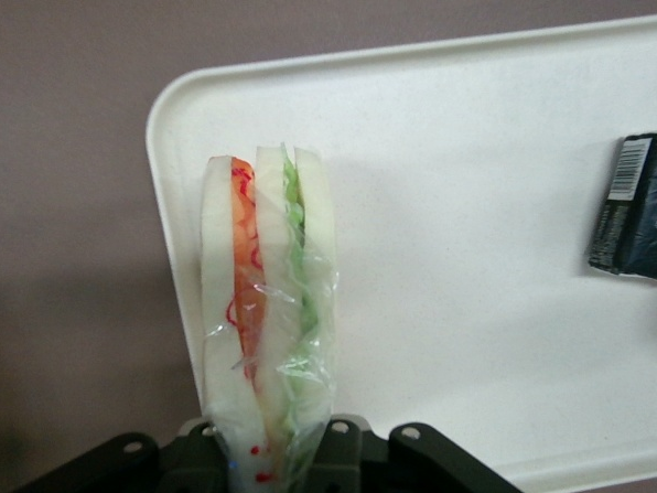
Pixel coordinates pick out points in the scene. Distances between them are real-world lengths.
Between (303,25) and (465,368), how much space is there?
0.696ft

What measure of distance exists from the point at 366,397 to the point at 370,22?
8.18 inches

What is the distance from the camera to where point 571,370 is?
0.259m

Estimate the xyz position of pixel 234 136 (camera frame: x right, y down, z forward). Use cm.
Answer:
(-4.9, -5.7, 22.4)

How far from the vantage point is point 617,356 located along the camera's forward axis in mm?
260

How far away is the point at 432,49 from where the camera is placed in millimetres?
225

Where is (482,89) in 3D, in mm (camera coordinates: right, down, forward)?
(83, -84, 230)

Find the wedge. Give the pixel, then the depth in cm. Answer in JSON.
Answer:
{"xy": [267, 314], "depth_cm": 12.3}

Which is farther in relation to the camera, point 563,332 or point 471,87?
point 563,332

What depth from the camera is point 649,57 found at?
0.766ft

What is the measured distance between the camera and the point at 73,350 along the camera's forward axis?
0.238 metres

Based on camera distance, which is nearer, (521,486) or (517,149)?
(517,149)

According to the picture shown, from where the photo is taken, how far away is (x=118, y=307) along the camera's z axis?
236mm

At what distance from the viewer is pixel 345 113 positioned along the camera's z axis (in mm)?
227

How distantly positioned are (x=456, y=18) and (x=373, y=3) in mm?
45

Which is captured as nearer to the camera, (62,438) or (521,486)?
(62,438)

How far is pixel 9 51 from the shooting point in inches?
8.40
